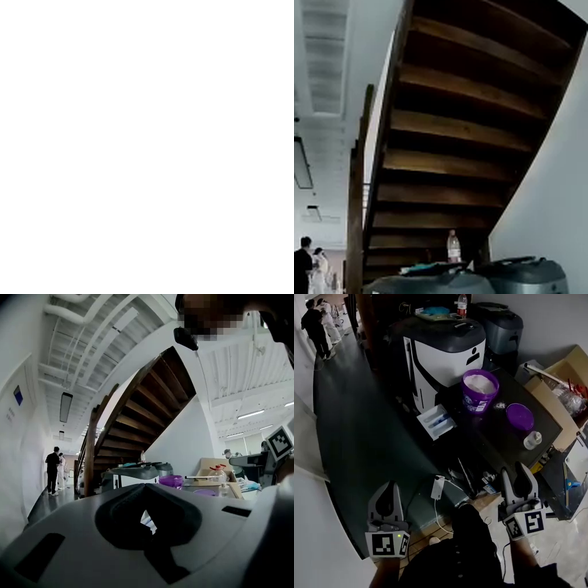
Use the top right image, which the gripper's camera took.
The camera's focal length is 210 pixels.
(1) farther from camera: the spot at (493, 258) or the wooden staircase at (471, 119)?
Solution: the spot at (493, 258)
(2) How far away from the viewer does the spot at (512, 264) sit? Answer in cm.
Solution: about 120.9 centimeters
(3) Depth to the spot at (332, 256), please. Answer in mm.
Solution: about 3822 millimeters
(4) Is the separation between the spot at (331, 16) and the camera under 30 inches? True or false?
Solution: false
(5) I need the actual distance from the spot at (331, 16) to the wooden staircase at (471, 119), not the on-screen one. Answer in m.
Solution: about 1.164 meters
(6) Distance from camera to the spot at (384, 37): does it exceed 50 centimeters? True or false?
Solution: true
